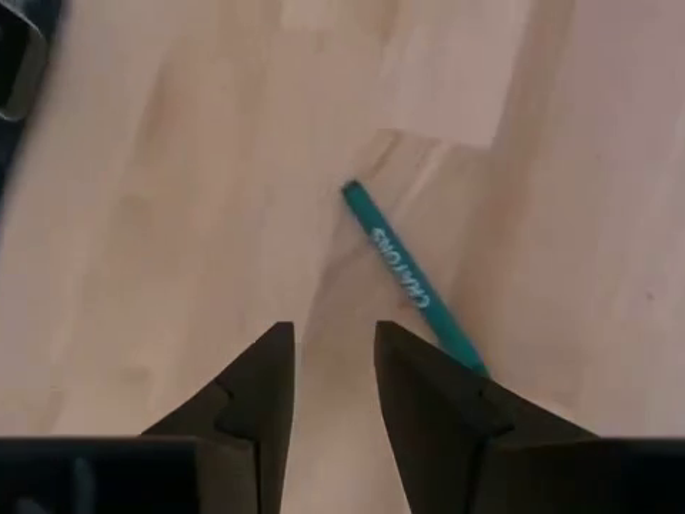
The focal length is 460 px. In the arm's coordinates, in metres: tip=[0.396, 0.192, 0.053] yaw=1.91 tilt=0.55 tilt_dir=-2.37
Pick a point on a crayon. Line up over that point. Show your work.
Crayon: at (411, 279)
Where the gripper would land: (367, 334)
Offset right in the image ≈ 0.016 m
Offset up in the image ≈ 0.019 m
Image right, in the arm's axes = (cos(yaw), sin(yaw)) = (cos(1.91), sin(1.91)) = (-0.333, 0.943)
Image up, in the arm's axes = (-sin(yaw), cos(yaw)) = (-0.943, -0.333)
Move = offset right × image right + offset up × image up = 0.016 × (-0.333, 0.943) + 0.019 × (-0.943, -0.333) = (-0.023, 0.009) m
Target = tip + move = (0.396, 0.192) + (-0.023, 0.009) = (0.373, 0.201) m
Distance to move = √((-0.023)² + 0.009²) = 0.025 m
Lined up before moving (within 0.02 m)? 0.025 ≥ 0.02, so no
